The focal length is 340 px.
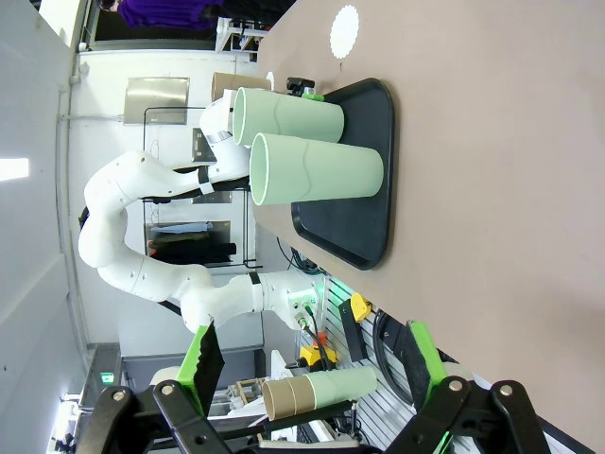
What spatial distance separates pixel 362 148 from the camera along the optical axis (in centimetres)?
43.1

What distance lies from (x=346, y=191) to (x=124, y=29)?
4.754 metres

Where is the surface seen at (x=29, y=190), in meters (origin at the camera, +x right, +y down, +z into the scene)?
(-2.651, -0.427, 2.496)

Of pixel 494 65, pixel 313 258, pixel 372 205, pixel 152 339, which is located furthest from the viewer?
pixel 152 339

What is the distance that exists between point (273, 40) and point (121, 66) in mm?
3763

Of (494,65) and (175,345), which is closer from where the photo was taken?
(494,65)

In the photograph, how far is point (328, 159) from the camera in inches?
15.57

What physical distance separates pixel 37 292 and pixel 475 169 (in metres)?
3.589

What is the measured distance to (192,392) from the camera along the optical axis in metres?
0.102

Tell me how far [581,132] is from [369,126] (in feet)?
0.990

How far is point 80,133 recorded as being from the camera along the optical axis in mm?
3396

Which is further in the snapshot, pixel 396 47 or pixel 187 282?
pixel 187 282

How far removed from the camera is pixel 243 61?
12.894 feet

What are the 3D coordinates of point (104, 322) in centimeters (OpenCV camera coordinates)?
(-260.0, 111.2, 377.8)

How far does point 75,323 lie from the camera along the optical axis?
3.474 metres

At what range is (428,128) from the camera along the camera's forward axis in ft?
1.144

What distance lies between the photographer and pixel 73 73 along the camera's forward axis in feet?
10.458

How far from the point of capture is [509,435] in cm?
7.7

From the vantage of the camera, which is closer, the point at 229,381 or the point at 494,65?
the point at 494,65

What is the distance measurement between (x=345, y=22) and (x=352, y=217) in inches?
12.81

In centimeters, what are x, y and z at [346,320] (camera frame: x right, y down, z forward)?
(9.6, 20.6, 81.4)

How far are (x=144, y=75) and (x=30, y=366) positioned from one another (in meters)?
3.485

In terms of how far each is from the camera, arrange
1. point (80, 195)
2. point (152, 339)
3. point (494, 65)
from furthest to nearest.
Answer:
point (152, 339) → point (80, 195) → point (494, 65)
